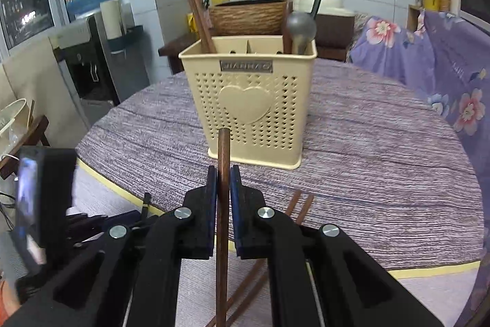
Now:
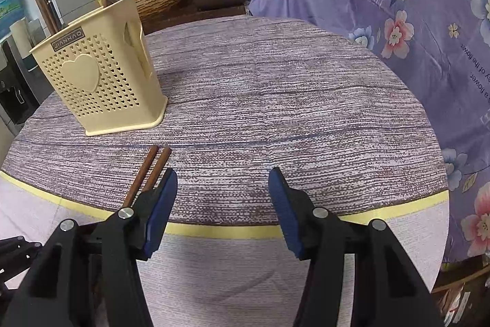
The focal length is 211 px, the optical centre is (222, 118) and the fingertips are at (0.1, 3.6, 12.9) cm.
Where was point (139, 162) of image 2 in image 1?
[281, 203]
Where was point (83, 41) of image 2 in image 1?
[267, 76]
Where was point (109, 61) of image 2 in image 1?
[287, 104]
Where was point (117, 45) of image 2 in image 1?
[303, 93]
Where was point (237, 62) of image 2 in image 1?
[359, 121]
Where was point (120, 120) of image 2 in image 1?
[260, 155]
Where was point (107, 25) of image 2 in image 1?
[304, 73]
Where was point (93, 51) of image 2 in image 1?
[274, 89]
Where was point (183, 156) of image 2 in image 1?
[324, 206]
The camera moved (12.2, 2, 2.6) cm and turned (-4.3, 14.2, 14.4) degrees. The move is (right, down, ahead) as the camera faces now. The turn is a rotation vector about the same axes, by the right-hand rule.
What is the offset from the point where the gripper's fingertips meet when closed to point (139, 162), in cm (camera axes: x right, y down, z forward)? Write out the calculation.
In image 1: (281, 203)
Lens distortion: too large to triangulate
Estimated depth ≈ 21.5 cm
Right of the camera ≈ -9.1 cm
Down from the camera ≈ 4.8 cm
From the fingertips = (right, down, depth) - fingertips = (-9.1, 4.8, 21.5) - (0.1, 3.6, 12.9) = (-9.2, 1.2, 8.6) cm
If I closed now, would that point be between the fingertips? no
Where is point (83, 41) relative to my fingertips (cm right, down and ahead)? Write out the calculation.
In image 1: (267, 76)
Lens distortion: too large to triangulate
Estimated depth ≈ 16.8 cm
Right of the camera ≈ -14.1 cm
Down from the camera ≈ -7.8 cm
From the fingertips = (right, down, depth) - fingertips = (-14.1, -7.8, 16.8) - (0.1, 3.6, 12.9) = (-14.2, -11.4, 3.9) cm
If I closed now, would that point be between the fingertips? no
